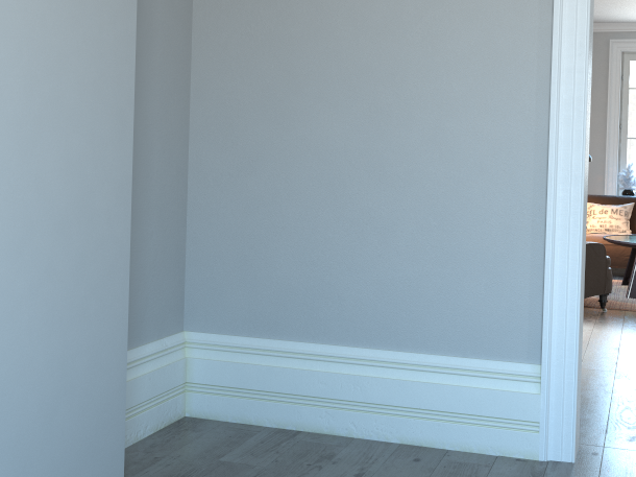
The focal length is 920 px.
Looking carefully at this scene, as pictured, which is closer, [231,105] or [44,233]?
[44,233]

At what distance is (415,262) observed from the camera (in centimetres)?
369

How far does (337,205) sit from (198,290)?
2.40 ft

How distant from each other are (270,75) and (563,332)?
1.57 m

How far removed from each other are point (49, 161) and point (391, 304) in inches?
62.9

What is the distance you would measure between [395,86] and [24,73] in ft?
5.29

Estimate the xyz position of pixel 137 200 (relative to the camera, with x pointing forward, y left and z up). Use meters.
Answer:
(3.62, 0.70, 0.15)

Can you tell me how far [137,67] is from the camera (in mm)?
3553

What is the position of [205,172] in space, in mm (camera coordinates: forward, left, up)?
(3969, 479, 282)

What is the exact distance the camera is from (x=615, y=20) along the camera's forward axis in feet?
32.4

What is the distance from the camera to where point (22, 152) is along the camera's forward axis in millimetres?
2515

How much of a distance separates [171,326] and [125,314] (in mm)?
890

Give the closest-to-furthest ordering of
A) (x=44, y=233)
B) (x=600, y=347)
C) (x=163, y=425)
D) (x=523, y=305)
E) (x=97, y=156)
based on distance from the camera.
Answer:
1. (x=44, y=233)
2. (x=97, y=156)
3. (x=523, y=305)
4. (x=163, y=425)
5. (x=600, y=347)

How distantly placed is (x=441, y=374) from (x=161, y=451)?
3.64 feet

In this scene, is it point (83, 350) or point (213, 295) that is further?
point (213, 295)

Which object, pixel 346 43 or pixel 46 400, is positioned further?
pixel 346 43

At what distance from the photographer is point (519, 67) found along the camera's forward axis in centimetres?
349

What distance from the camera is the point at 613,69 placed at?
1016 centimetres

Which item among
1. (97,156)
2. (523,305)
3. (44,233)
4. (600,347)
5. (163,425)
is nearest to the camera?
(44,233)

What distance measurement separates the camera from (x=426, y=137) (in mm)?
3633

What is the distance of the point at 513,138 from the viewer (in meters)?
3.52

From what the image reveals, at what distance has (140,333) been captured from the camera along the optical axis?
146 inches

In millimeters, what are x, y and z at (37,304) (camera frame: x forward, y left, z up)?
(2626, 782, -181)
